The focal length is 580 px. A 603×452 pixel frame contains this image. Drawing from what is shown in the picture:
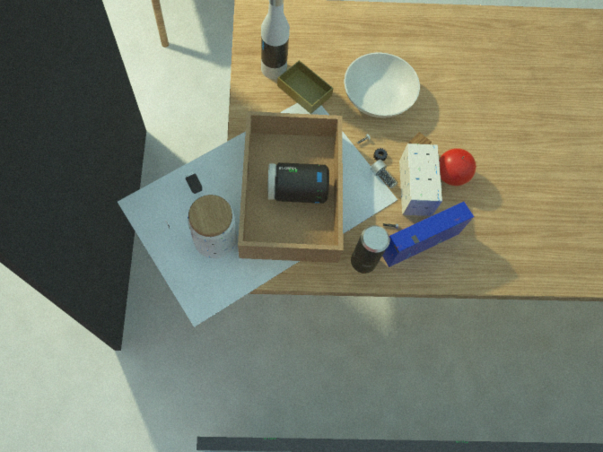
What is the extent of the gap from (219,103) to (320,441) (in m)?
1.435

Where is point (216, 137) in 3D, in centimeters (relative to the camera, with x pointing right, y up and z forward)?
(-29.7, 31.0, 201.2)

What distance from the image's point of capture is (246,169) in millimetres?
1152

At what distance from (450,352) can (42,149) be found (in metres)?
1.294

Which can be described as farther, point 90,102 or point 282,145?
point 90,102

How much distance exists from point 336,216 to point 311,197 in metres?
0.062

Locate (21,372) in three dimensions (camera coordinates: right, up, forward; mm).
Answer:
(-824, -433, 1668)

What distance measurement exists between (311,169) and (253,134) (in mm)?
190

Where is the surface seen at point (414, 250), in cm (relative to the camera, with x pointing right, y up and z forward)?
(22.1, -4.8, 114.4)

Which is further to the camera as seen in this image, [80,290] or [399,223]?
[80,290]

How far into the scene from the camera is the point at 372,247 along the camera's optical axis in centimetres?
104.6

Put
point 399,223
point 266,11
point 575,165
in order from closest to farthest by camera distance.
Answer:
point 399,223 < point 575,165 < point 266,11

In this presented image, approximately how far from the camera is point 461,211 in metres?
1.129

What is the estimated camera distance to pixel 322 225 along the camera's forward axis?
119.5 cm

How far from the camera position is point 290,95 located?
51.52 inches

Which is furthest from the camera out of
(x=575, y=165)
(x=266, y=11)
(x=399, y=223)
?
(x=266, y=11)

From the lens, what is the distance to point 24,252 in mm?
999

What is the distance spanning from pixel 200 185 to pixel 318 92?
0.353 m

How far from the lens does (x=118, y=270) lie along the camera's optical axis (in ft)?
5.456

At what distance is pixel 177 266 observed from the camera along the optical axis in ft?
3.749

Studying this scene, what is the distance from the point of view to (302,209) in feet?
3.955

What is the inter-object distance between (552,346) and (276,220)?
109.8 cm

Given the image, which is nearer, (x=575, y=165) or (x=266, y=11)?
(x=575, y=165)
